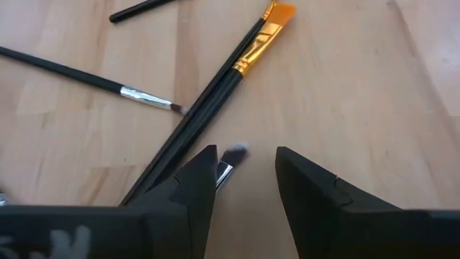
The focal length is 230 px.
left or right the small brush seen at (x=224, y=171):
left
